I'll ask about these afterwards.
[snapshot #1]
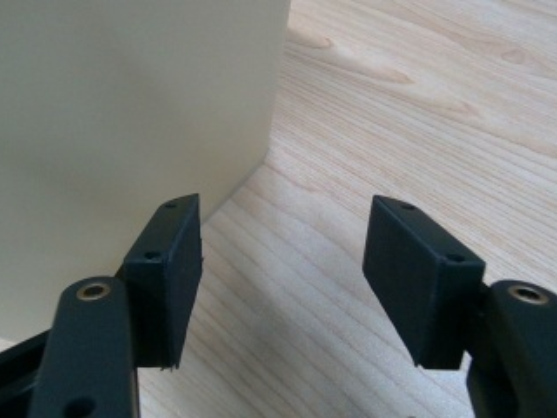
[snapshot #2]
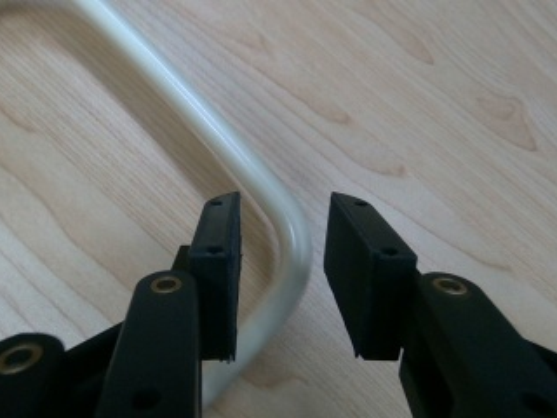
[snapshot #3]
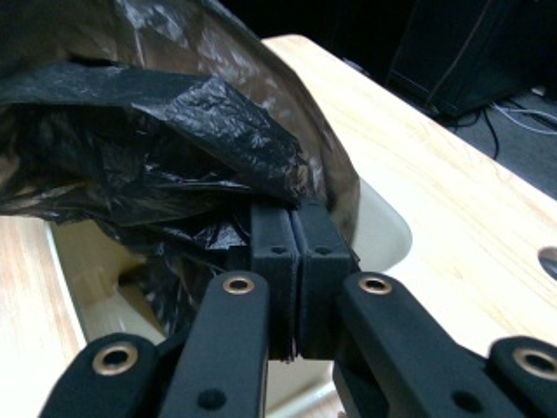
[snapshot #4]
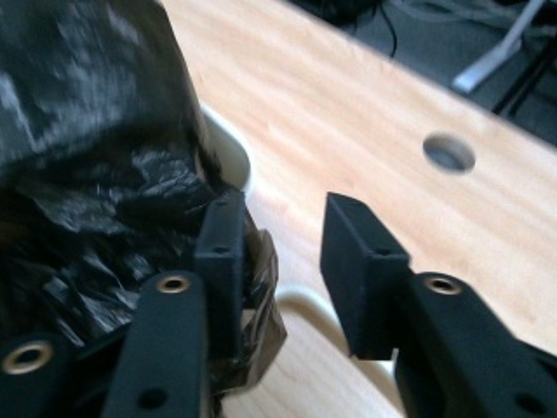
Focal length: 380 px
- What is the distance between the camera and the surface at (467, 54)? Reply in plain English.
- Its depth is about 162.3 centimetres.
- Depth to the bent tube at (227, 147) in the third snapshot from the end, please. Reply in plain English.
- 14.2 centimetres.
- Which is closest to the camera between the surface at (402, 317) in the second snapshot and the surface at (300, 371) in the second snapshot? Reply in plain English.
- The surface at (402, 317) in the second snapshot sits closer.
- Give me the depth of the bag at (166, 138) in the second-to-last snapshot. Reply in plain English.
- The camera is 9.6 centimetres from the bag at (166, 138) in the second-to-last snapshot.
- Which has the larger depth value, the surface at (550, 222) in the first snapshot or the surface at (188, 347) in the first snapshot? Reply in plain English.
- The surface at (550, 222) in the first snapshot is deeper.
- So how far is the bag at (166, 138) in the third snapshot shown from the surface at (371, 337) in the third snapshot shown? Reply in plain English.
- Estimated: 6.7 centimetres.
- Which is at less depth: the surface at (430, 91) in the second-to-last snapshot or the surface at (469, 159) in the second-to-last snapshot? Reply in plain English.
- The surface at (469, 159) in the second-to-last snapshot is closer.
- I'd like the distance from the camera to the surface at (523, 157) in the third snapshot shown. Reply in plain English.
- That's 161.1 centimetres.
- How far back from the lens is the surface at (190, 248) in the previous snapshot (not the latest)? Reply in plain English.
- 11.5 centimetres.
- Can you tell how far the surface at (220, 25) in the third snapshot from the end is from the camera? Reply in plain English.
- About 16.3 centimetres from the camera.
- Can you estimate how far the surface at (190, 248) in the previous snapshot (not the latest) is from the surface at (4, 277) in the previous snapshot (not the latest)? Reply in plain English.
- roughly 27.3 centimetres
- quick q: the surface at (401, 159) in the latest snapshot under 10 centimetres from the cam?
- no
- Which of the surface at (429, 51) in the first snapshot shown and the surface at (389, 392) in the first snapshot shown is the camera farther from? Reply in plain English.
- The surface at (429, 51) in the first snapshot shown is the more distant one.
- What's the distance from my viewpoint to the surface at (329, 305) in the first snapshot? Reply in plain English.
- That's 14.4 centimetres.
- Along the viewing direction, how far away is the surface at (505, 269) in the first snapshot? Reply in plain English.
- Looks like 15.8 centimetres.
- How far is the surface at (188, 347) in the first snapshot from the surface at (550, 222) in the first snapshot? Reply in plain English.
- It's about 15.9 centimetres.
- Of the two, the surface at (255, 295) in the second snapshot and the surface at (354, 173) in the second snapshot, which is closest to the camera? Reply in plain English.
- Pretty sure it's the surface at (255, 295) in the second snapshot.
